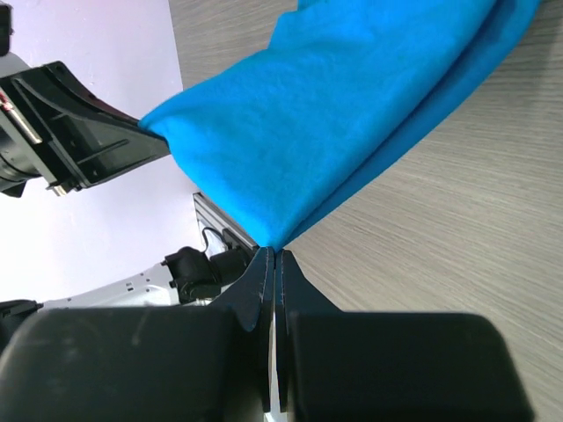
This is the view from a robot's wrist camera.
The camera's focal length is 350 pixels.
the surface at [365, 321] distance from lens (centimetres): 3
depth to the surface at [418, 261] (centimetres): 30
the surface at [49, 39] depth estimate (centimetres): 64
